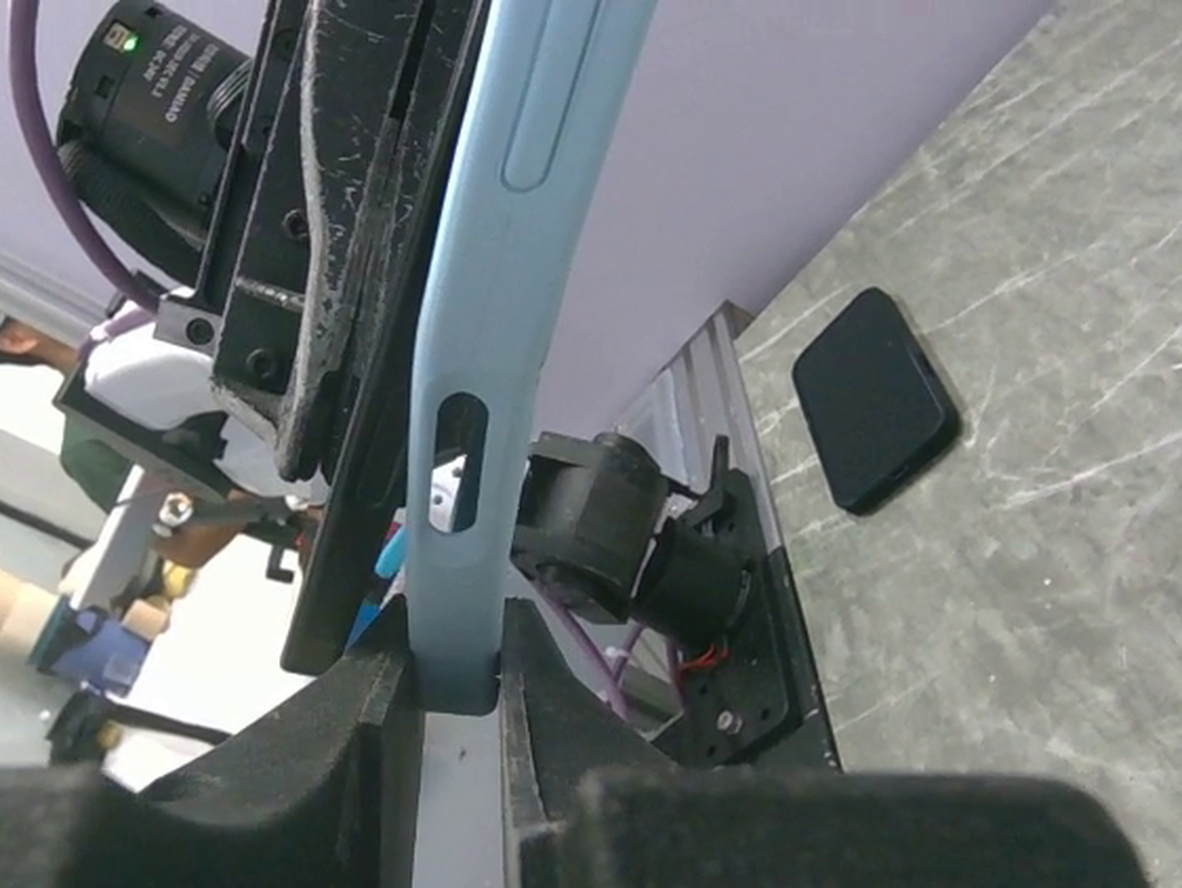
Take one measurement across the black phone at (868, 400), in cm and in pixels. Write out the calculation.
Real size ≈ 7.9 cm
Endpoints: (810, 434), (932, 364)
Apparent size = √((932 - 810)² + (434 - 364)²) = 141 px
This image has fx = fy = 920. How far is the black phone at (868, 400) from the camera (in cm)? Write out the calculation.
Depth = focal length · real size / apparent size = 920 · 7.9 / 141 = 51.5 cm
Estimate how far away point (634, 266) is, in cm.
72.2
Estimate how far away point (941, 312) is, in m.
0.500
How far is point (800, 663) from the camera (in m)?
0.466
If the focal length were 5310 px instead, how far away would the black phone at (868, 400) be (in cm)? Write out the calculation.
Depth = focal length · real size / apparent size = 5310 · 7.9 / 141 = 297.5 cm
